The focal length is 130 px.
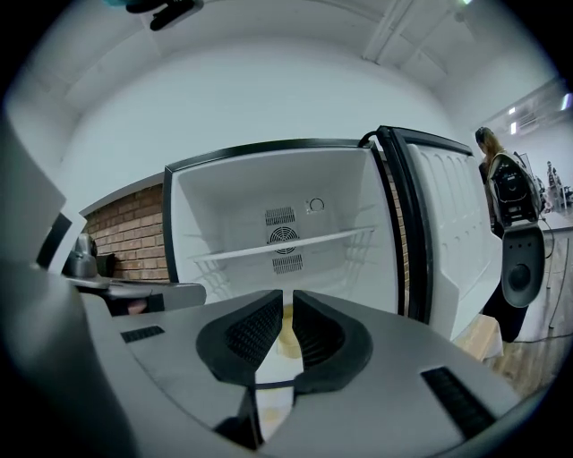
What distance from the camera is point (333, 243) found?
429mm

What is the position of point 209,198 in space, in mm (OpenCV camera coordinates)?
(-195, -68, 307)

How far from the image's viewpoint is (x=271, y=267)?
1.344ft

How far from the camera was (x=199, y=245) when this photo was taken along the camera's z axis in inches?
9.89

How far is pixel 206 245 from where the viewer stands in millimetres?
281

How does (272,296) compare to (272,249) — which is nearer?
(272,296)

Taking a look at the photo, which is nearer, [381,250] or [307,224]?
[381,250]

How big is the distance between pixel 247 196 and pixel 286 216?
138mm

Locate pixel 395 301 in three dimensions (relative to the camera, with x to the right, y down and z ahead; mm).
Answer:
(221, 155, 211)

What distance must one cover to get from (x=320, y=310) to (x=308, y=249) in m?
0.356

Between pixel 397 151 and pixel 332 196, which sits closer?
pixel 397 151

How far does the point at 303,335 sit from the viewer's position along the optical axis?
8.5 cm

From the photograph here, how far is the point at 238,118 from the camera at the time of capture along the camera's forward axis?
21.07 inches

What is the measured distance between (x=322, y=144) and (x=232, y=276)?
0.420 meters

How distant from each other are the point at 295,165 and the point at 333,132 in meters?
0.508

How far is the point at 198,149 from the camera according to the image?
0.506m

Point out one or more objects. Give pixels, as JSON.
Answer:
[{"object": "person", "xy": [490, 142]}, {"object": "wire shelf", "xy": [286, 244]}, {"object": "container", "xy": [286, 332]}, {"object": "fridge door", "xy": [457, 242]}]

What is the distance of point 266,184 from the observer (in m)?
0.338
